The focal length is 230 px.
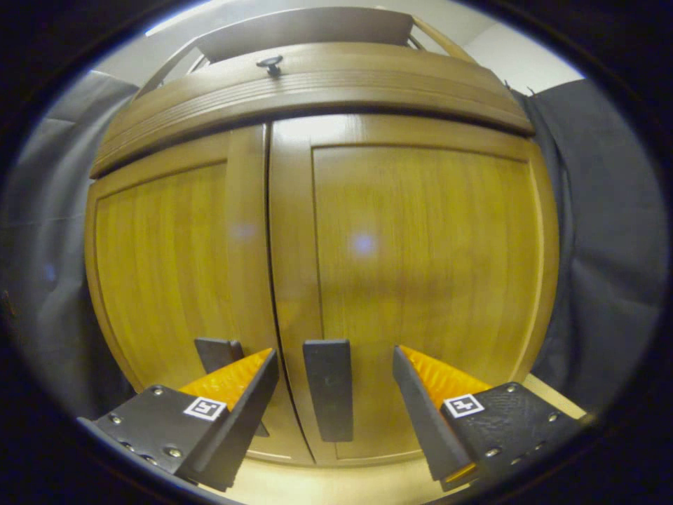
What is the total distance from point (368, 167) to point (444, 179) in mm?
62

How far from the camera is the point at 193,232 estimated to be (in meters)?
0.160

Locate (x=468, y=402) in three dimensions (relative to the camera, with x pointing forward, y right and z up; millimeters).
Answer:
(60, 55, -69)

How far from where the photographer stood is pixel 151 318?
6.54 inches

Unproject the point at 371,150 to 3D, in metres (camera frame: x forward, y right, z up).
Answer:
(0.154, 0.027, 0.088)

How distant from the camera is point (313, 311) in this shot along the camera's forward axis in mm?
160

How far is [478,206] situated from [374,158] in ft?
0.313

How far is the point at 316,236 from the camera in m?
0.159

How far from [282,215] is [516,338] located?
25.9 cm

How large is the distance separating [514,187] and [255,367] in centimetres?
26.4

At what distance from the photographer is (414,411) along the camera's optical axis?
8.0 centimetres

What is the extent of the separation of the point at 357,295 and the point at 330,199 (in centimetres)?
8.1

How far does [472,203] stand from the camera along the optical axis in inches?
6.07

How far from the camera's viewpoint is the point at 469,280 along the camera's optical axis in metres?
0.158

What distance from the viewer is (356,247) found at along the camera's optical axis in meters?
0.159

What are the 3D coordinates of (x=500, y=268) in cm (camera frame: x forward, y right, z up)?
(15.6, 14.2, -1.4)

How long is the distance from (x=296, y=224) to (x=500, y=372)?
270 mm

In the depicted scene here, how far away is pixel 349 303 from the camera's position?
0.527 ft
